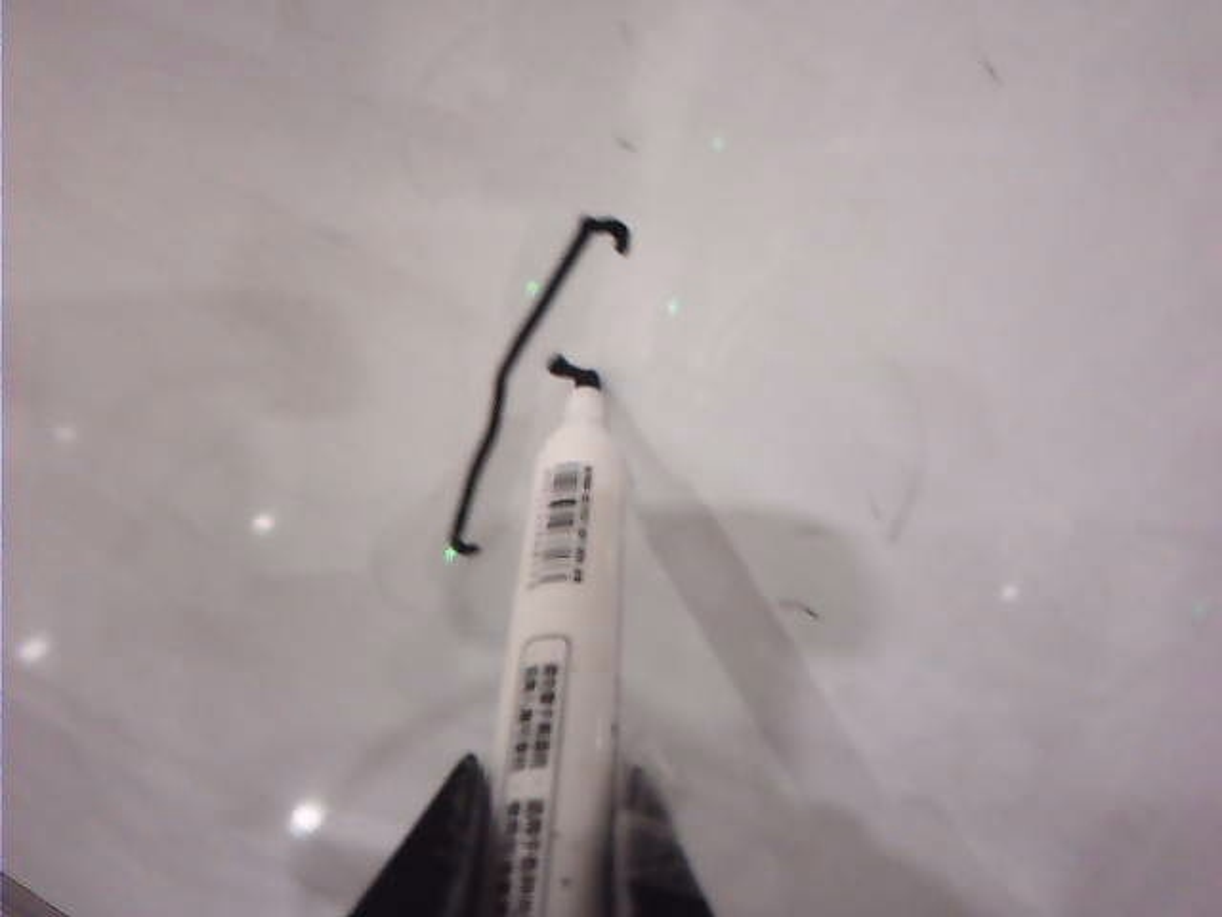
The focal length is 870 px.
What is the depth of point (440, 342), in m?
0.171
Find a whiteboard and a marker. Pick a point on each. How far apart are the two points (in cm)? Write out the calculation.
Whiteboard: at (993, 285), depth ≈ 13.7 cm
Marker: at (560, 612), depth ≈ 11.2 cm
Offset in the image plane ≈ 8.1 cm
Depth offset = 13.7 − 11.2 = 2.5 cm
Straight-line distance = √(offset in the image plane² + depth offset²) = √(8.1² + 2.5²) = 8.5 cm
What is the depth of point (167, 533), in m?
0.210
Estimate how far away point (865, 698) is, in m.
0.163
